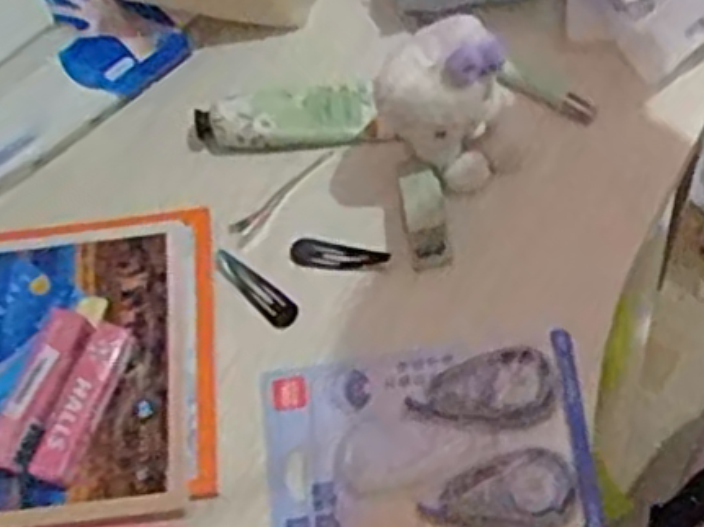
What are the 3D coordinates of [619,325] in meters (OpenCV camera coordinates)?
(0.168, 0.038, 0.642)

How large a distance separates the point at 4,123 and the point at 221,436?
255 mm

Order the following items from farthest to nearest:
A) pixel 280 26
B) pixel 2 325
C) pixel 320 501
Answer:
pixel 280 26
pixel 2 325
pixel 320 501

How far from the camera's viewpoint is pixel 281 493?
24.24 inches

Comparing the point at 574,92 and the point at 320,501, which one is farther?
the point at 574,92

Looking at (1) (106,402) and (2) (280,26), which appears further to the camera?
(2) (280,26)

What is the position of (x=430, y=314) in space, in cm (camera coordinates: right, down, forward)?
(4.9, 3.2, 65.5)

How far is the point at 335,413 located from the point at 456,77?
0.210 metres

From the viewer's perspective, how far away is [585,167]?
686 mm

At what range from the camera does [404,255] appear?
66.8cm

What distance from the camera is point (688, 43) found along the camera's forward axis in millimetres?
668

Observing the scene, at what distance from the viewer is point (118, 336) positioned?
2.129 feet

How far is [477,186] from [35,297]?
28.2 centimetres

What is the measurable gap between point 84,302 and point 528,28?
33.3 centimetres

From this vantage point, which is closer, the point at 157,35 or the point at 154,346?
the point at 154,346

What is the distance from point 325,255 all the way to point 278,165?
7.1cm

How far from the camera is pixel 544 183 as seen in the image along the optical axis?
2.246ft

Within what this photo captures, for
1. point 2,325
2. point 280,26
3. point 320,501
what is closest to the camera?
point 320,501

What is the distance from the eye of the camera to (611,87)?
696 millimetres

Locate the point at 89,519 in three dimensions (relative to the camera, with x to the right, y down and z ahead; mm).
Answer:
(-148, 147, 616)

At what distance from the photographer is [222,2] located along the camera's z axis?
73.3 centimetres

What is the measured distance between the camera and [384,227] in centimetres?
67.9

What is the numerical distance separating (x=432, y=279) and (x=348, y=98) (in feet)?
0.457
